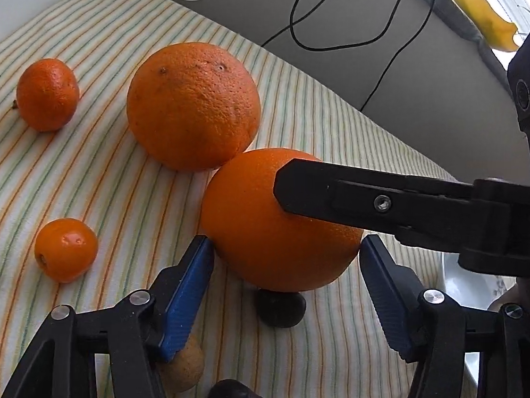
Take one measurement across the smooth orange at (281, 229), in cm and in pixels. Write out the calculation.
Real size ~ 6.5 cm
Edges: (236, 156), (317, 288)
Apparent size = sqrt((317 - 236)**2 + (288 - 156)**2) = 155 px
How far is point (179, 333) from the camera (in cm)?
7.0
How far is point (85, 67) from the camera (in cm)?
14.7
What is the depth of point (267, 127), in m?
0.22
